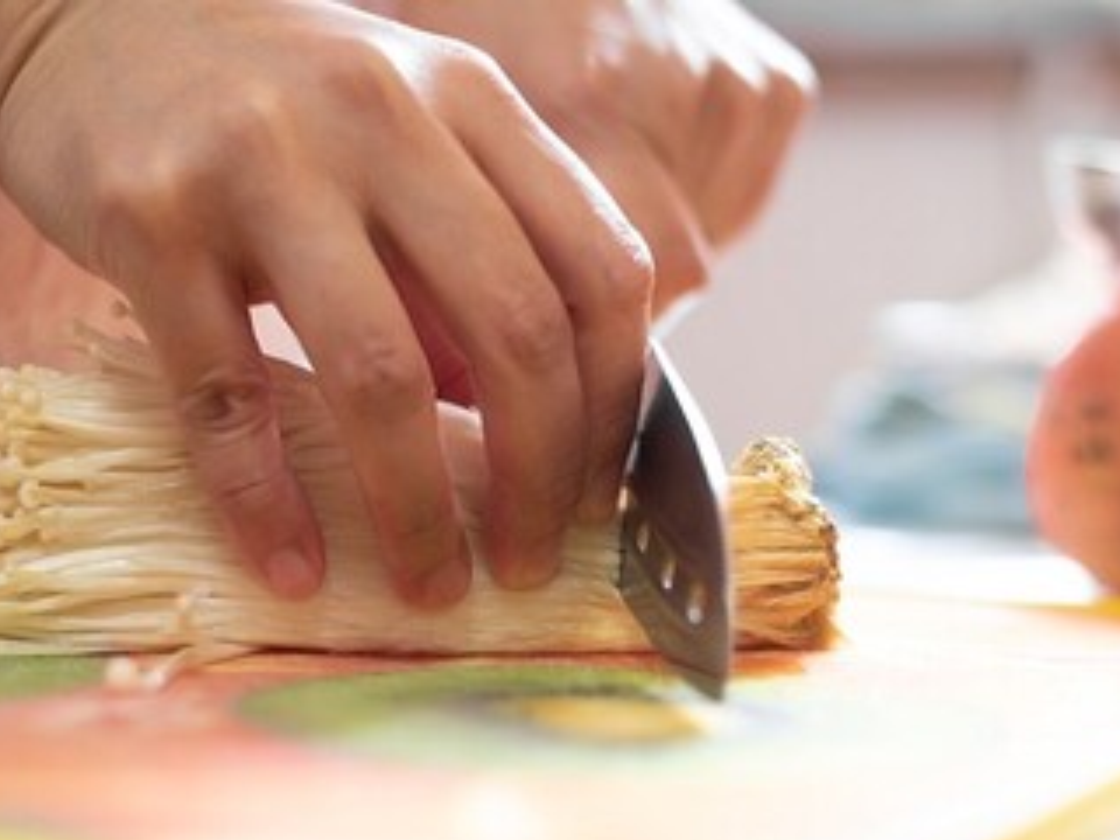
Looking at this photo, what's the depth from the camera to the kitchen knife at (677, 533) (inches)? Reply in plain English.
The distance from the camera to the kitchen knife at (677, 533) is 20.4 inches.
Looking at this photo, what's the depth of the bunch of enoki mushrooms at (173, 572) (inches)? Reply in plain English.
The distance from the camera to the bunch of enoki mushrooms at (173, 572) is 21.2 inches.
